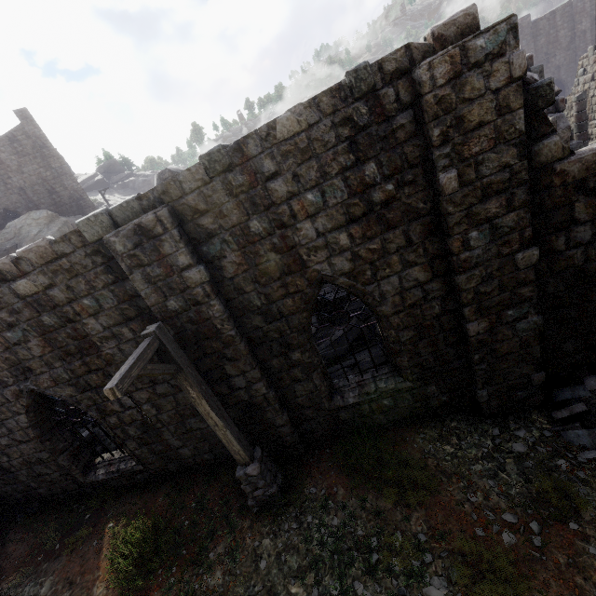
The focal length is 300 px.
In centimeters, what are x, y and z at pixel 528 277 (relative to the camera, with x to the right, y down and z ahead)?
(411, -36, 532)

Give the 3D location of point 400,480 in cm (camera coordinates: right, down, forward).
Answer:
(214, 378, 619)

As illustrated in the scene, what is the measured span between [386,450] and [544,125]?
672 cm

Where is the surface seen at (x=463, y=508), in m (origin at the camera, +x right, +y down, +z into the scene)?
(3.00, 3.83, 5.41)

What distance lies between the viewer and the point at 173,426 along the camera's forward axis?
24.9 ft

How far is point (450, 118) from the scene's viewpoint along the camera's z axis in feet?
14.0

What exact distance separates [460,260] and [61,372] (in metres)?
8.83

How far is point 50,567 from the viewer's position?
7.21 m

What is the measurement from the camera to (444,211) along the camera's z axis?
16.0ft

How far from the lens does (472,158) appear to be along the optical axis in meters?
4.50

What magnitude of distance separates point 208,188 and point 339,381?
212 inches

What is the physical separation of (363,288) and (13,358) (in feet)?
26.4

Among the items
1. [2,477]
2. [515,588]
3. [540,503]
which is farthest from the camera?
[2,477]

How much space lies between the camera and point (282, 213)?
5.21 metres

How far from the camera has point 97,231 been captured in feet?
17.5

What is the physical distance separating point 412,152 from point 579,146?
24.0 feet

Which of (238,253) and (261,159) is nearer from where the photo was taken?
(261,159)

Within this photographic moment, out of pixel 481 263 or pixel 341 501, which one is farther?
pixel 341 501

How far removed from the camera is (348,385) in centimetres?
725

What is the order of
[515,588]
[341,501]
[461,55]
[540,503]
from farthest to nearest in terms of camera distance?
1. [341,501]
2. [540,503]
3. [515,588]
4. [461,55]

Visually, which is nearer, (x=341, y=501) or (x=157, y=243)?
(x=157, y=243)

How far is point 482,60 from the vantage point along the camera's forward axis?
4.00 metres

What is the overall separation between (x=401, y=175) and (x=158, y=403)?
286 inches
